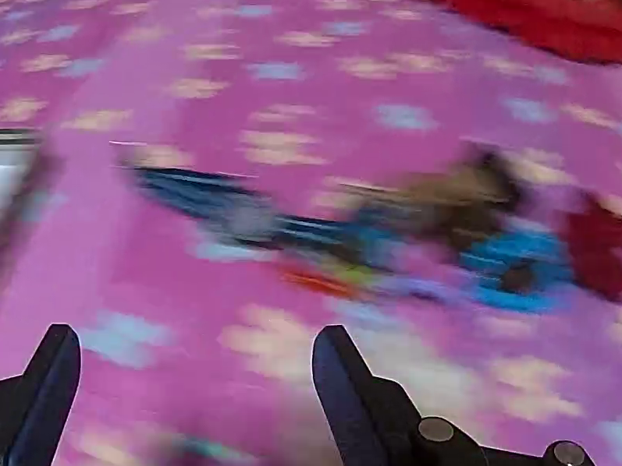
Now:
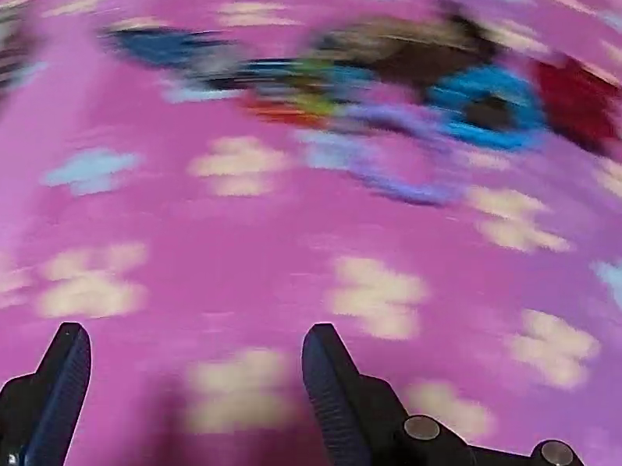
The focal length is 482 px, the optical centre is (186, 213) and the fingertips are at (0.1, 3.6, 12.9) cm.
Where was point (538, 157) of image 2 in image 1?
[558, 317]
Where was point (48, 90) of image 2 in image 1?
[69, 228]
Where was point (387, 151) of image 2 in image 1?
[416, 324]
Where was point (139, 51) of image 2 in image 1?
[165, 192]
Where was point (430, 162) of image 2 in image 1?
[456, 334]
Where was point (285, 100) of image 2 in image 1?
[318, 266]
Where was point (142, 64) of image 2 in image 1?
[169, 207]
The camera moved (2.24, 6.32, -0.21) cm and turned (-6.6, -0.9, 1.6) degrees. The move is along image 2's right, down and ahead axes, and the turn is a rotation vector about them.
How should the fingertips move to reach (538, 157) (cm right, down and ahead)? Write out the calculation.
In image 1: (558, 317)
Lens distortion: too large to triangulate
Depth by eye ≈ 22.9 cm
Right of the camera ≈ 20.9 cm
Down from the camera ≈ -3.3 cm
Offset = (right, down, depth) - fingertips = (20.9, -3.3, 22.9) - (0.1, 3.6, 12.9) = (20.8, -6.9, 10.0) cm
Between the fingers? no
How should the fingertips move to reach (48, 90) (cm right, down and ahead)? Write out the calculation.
In image 1: (69, 228)
Lens distortion: too large to triangulate
Depth by eye ≈ 32.0 cm
Right of the camera ≈ -9.7 cm
Down from the camera ≈ -8.6 cm
Offset = (right, down, depth) - fingertips = (-9.7, -8.6, 32.0) - (0.1, 3.6, 12.9) = (-9.8, -12.2, 19.1) cm
Between the fingers? no
